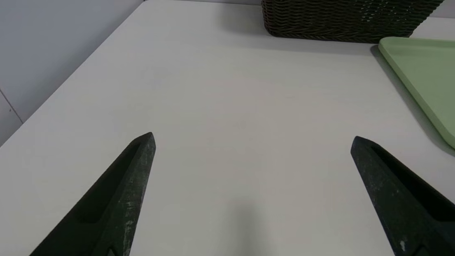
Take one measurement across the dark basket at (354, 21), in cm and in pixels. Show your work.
Physical size ≈ 23.8 cm
Edge pixels: (264, 21), (422, 21)
Size in the image = 422 - 264 = 158 px
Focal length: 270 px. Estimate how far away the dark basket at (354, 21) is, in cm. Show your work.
Depth = focal length * physical size / size in the image = 270 * 23.8 / 158 = 40.7 cm
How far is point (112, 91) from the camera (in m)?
0.31
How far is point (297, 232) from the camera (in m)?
0.19
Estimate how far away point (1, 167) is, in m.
0.22
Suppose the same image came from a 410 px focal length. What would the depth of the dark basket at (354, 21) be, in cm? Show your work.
Depth = focal length * physical size / size in the image = 410 * 23.8 / 158 = 61.8 cm
